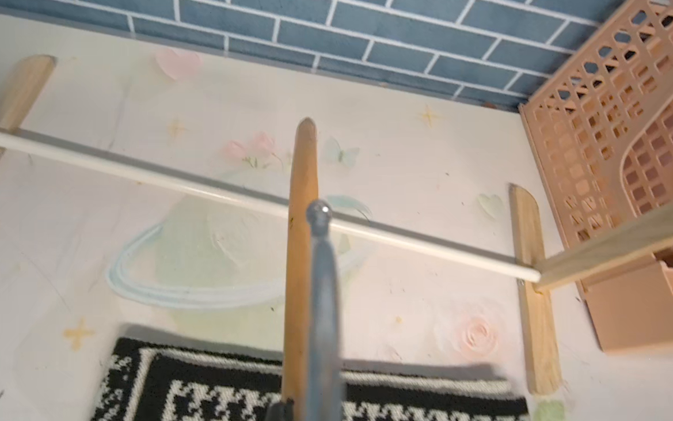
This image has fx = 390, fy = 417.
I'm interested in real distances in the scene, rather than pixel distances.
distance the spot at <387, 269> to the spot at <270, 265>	12.7 cm
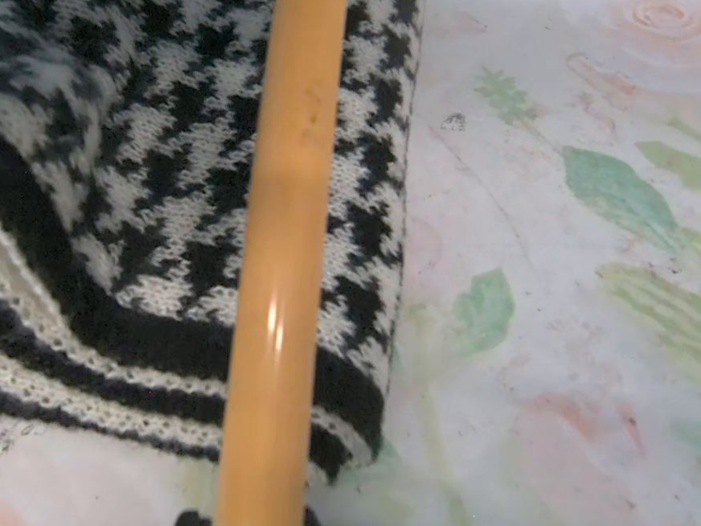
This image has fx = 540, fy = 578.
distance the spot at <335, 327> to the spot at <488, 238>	10.2 cm
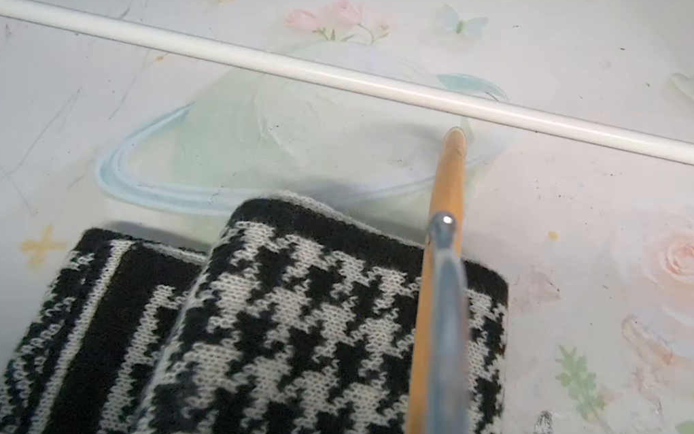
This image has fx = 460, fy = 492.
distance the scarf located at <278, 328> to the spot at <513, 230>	15.3 cm
